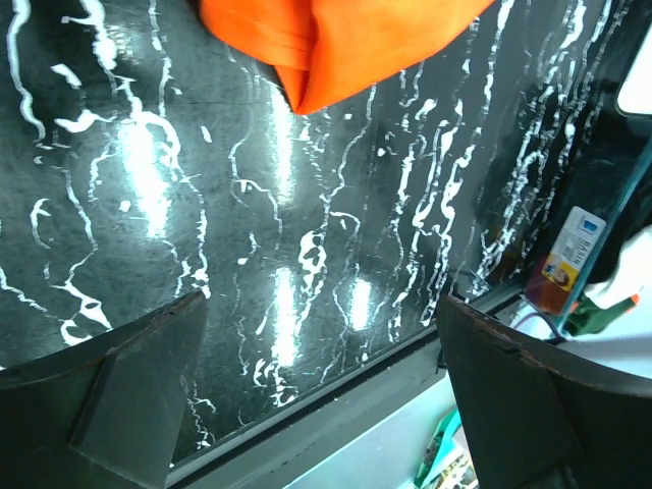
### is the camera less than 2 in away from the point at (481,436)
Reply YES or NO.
NO

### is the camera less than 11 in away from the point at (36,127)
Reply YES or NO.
YES

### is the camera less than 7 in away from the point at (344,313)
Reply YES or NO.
NO

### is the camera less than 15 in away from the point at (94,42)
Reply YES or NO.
YES

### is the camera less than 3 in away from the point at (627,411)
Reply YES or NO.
YES

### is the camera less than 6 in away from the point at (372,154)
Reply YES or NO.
NO

